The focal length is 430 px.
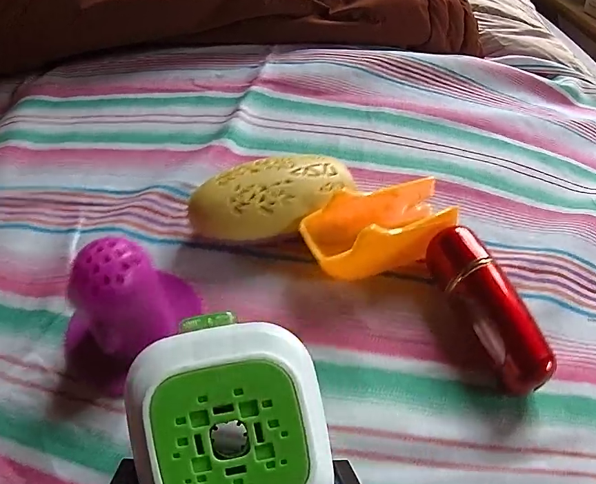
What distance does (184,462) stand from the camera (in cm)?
8.3

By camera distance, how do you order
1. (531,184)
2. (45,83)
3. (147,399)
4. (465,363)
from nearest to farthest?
1. (147,399)
2. (465,363)
3. (531,184)
4. (45,83)

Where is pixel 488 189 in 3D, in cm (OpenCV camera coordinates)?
(10.8, -3.5, 22.6)

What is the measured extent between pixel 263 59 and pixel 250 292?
0.220 metres

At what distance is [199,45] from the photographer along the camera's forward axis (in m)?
0.344

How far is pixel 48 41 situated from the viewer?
314 mm

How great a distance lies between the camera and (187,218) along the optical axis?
17.7 cm

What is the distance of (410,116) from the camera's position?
269mm

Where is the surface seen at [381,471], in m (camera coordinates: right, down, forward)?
(0.029, 0.073, 0.122)

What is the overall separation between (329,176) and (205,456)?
131mm

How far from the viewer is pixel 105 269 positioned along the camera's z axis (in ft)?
0.399

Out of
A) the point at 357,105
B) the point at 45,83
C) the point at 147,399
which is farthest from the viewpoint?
the point at 45,83

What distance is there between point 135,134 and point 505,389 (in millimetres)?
240

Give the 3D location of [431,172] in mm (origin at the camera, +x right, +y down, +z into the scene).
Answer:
(75, -42, 230)

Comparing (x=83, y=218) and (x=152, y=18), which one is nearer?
(x=83, y=218)

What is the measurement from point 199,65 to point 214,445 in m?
0.301

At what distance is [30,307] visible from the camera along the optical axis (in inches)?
6.19

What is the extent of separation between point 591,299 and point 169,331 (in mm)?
203

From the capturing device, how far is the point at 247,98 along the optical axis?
10.53 inches

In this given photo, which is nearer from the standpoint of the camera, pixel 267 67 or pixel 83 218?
pixel 83 218

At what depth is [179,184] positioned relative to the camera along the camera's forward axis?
8.27 inches

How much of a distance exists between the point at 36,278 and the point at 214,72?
208mm

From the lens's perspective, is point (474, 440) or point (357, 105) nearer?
point (474, 440)
